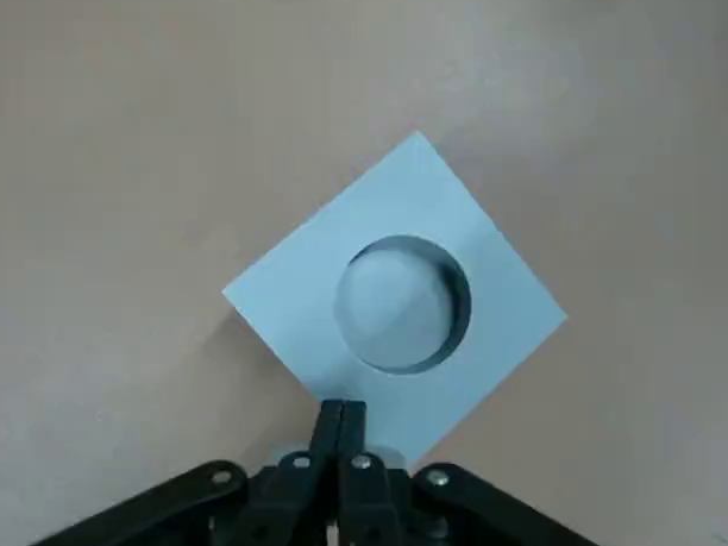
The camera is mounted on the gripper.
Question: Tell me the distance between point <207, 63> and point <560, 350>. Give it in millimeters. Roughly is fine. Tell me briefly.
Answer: 243 millimeters or so.

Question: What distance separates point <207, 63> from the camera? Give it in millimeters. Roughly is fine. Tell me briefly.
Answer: It's 236 millimeters away.

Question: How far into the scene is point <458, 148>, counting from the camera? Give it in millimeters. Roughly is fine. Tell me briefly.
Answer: Roughly 251 millimeters from the viewpoint.

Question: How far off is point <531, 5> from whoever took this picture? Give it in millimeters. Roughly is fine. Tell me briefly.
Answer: 257 millimeters.

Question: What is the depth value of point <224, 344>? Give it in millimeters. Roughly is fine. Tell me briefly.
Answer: Approximately 235 millimeters.

